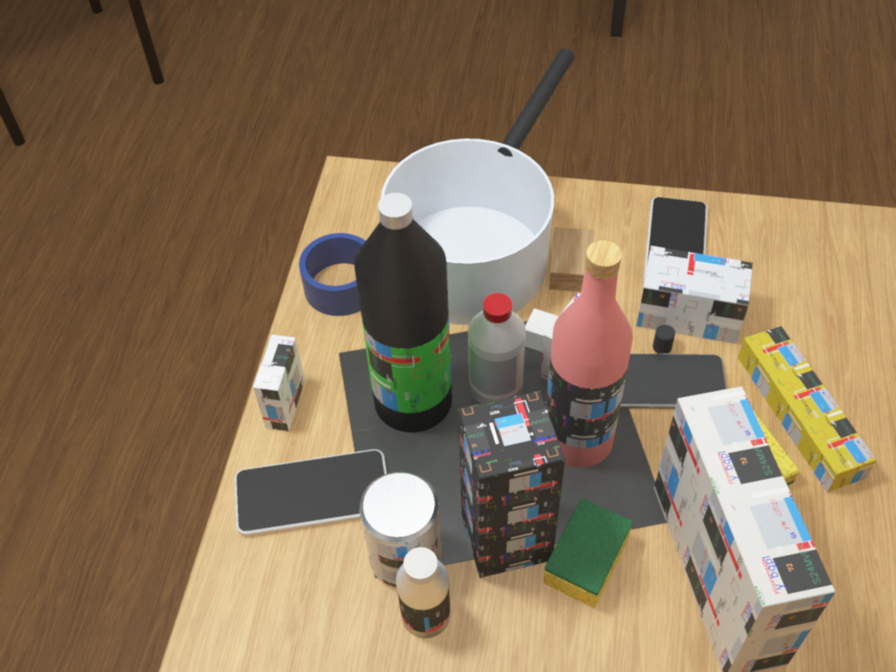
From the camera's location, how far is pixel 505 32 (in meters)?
2.801

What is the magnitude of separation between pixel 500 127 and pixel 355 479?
5.332 ft

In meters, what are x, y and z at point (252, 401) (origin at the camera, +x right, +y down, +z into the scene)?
(-0.222, 0.074, 1.186)

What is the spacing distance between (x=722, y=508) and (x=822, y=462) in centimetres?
24.2

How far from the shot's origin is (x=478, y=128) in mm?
2576

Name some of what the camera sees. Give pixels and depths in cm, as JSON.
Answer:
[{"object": "bottle", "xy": [496, 351], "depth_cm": 109.0}]

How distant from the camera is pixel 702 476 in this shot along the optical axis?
93.6 cm

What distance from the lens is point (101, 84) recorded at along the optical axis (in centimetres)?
271.4

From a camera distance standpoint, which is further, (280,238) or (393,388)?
(280,238)

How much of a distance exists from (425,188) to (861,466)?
60.0 cm

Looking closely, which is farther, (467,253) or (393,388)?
(467,253)

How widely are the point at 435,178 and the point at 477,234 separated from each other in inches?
3.47

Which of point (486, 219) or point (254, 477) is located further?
point (486, 219)

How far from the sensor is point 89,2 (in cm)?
293.0

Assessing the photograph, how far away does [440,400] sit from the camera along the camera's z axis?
1129mm

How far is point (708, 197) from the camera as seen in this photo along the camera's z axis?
136.1 centimetres

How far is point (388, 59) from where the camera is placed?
2.745 metres

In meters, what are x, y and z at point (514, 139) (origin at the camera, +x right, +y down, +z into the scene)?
(0.080, -0.238, 1.267)
